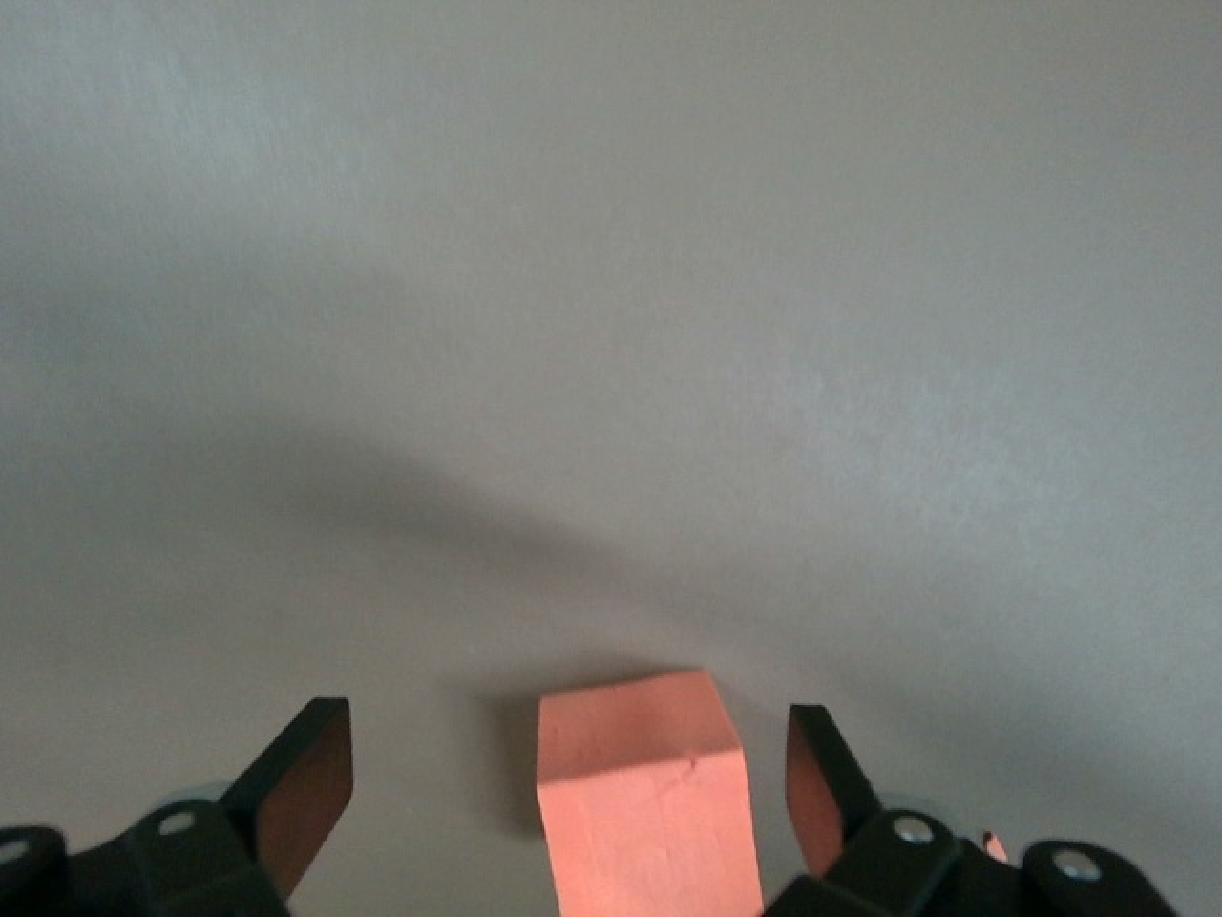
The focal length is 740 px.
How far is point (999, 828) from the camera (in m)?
0.287
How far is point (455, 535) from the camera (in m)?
0.258
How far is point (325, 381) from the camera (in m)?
0.248
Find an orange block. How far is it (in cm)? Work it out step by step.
Location: (638, 786)
Endpoints: (541, 813), (748, 790)
Size in the image = √((748 - 541)² + (813 - 790)²) = 208 px
Physical size ≈ 6.1 cm
Distance from the camera = focal length · physical size / size in the image = 740 · 6.1 / 208 = 21.7 cm
